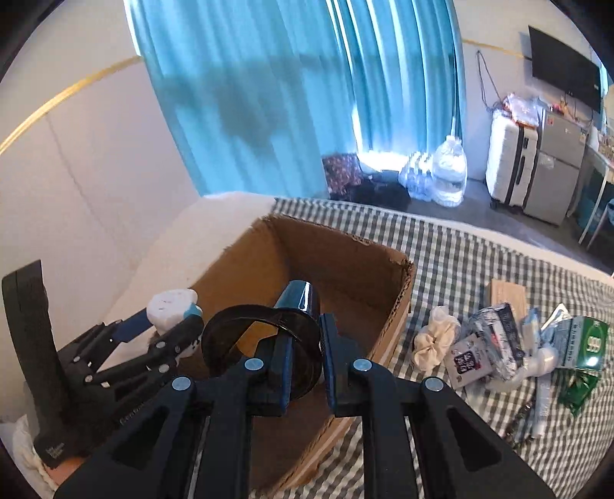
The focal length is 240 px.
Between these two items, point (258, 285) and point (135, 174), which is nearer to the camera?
point (258, 285)

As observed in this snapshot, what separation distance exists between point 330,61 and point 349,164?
0.810 meters

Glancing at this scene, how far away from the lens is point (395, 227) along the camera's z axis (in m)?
0.416

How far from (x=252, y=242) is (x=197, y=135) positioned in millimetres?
635

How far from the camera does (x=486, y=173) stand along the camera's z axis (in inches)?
52.51

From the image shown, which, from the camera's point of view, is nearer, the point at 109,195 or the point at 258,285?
the point at 258,285

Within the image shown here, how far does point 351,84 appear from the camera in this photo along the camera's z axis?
4.861 feet

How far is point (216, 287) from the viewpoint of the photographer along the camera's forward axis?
0.990ft

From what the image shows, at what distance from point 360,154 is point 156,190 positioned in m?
1.762

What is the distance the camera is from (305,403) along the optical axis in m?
0.274

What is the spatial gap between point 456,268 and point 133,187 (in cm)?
77.9

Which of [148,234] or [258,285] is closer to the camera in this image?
[258,285]

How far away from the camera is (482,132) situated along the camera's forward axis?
1.206m

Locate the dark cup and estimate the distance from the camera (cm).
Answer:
(269,346), 9.2 cm

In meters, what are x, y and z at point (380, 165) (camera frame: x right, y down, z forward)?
(0.588, -0.736, 1.746)

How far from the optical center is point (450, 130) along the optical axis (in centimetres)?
140.2

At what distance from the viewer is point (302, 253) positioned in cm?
34.7

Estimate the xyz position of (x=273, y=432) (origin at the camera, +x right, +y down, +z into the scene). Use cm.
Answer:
(-4.6, 23.6, 25.2)
